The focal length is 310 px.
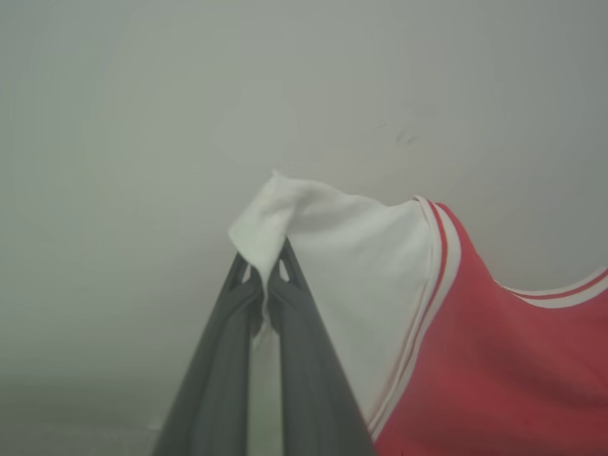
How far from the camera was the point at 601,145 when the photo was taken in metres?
0.356

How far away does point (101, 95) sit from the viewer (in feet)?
0.851

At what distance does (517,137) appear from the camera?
1.104 feet

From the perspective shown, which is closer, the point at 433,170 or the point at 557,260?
the point at 433,170

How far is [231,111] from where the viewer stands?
28.3cm

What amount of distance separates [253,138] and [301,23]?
0.108m

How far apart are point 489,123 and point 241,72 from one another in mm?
254

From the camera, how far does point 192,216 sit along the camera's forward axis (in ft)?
1.031

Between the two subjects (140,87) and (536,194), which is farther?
(536,194)

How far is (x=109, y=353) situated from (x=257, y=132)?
0.321 metres

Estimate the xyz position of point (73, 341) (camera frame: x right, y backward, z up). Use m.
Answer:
(-0.277, -0.351, -0.137)

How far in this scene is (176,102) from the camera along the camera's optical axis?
0.894ft

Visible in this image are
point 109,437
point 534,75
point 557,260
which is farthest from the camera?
point 557,260

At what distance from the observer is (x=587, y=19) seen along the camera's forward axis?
30.4cm

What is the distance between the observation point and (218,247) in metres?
0.331

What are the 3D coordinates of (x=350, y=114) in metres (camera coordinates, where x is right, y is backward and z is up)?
(0.044, -0.301, 0.110)

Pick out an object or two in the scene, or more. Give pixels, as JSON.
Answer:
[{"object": "garment", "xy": [510, 354]}]

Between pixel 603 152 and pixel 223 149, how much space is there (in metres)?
0.423
